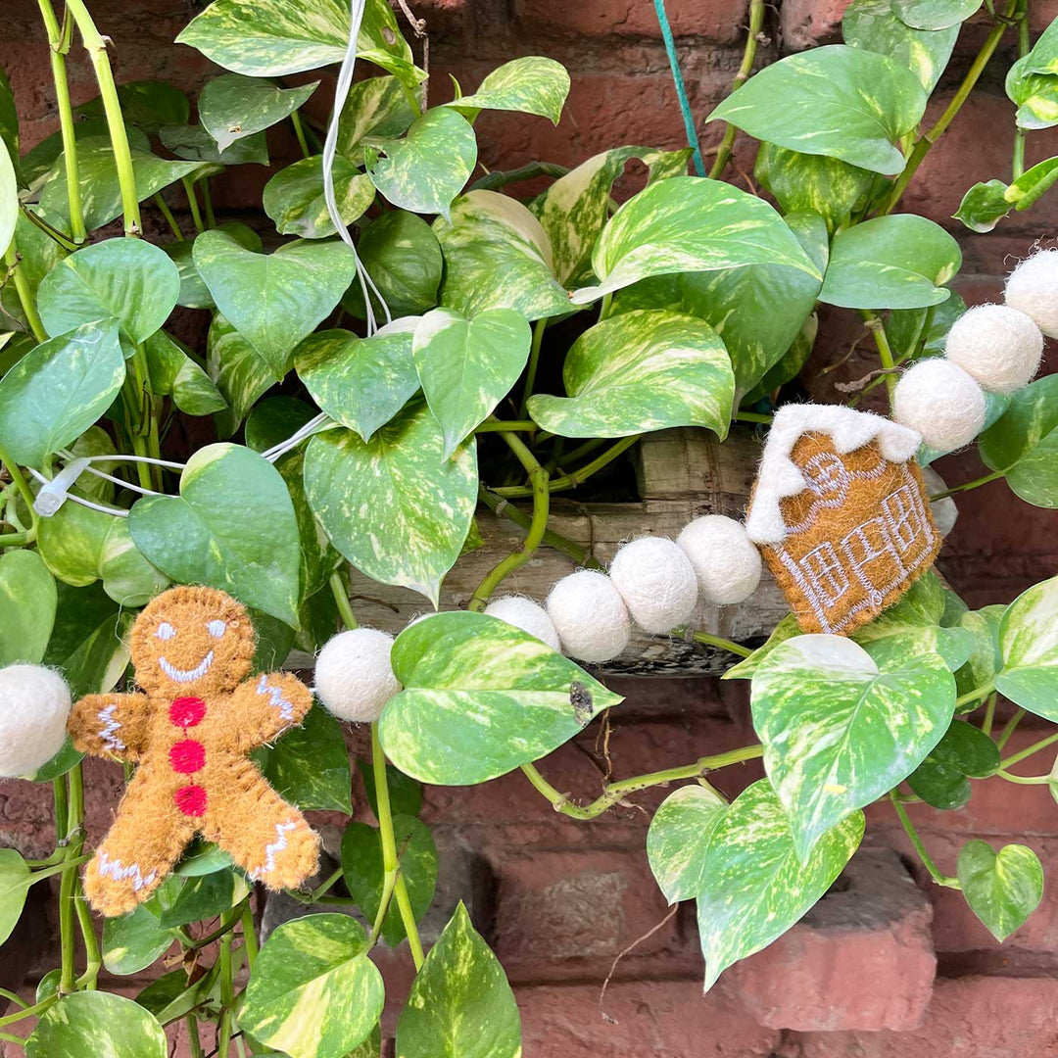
**Question:** Please compute the straight-line distance between the white felt ball @ (995, 347) and the variegated green leaf @ (689, 236).
a) 0.092 m
b) 0.027 m
c) 0.050 m
d) 0.014 m
**Answer:** a) 0.092 m

**Question:** Ignore everything else; how wide is the white felt ball @ (995, 347), in m?
**Answer:** 0.023 m

**Question:** Judging from the image, how far is the felt gingerbread house ornament @ (841, 514) from the felt gingerbread man ornament @ (195, 752)?
a) 0.343 m
b) 0.179 m
c) 0.093 m
**Answer:** b) 0.179 m

**Question:** How long is the felt gingerbread man ornament @ (195, 752) at its longest point?
a) 0.156 m
b) 0.078 m
**Answer:** b) 0.078 m

**Question:** Tell me how wide the felt gingerbread house ornament @ (841, 514) is.
a) 0.049 m
b) 0.092 m
**Answer:** a) 0.049 m

**Question:** Can you tell whether the felt gingerbread man ornament @ (195, 752) is broader than 0.03 m?
a) No
b) Yes
**Answer:** b) Yes

**Question:** What's the z-distance of the variegated green leaf @ (689, 236) from the camera?
a) 0.348 m
b) 0.742 m
**Answer:** a) 0.348 m

